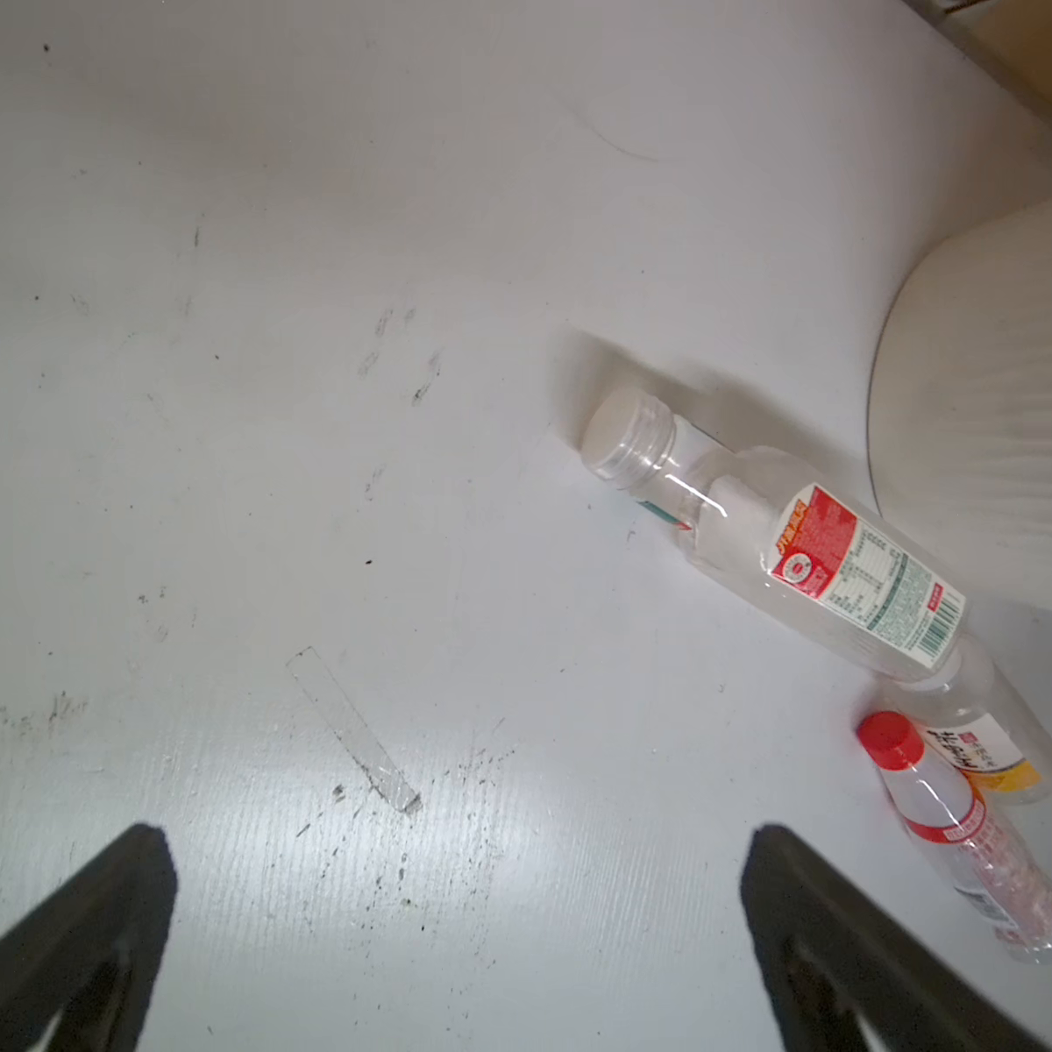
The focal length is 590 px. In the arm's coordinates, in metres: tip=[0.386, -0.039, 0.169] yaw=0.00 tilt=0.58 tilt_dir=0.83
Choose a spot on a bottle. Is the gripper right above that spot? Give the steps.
Bottle: at (967, 838)
Going straight down, the gripper lands at: (298, 641)
Gap right in the picture: about 0.393 m
Gap up in the picture: about -0.142 m
Picture right, in the arm's axes = (cos(yaw), sin(yaw)) = (cos(0.00), sin(0.00)) = (1.000, 0.000)
Picture up, in the arm's axes = (-sin(yaw), cos(yaw)) = (0.000, 1.000)
Move = gap right * picture right + gap up * picture up = 0.393 * (1.000, 0.000) + (-0.142) * (0.000, 1.000) = (0.393, -0.142) m
Target = tip + move = (0.386, -0.039) + (0.393, -0.142) = (0.779, -0.181) m
Length of the move = sqrt(0.393^2 + (-0.142)^2) = 0.418 m
Lined up (within 0.02 m)? 0.418 >= 0.02, so no
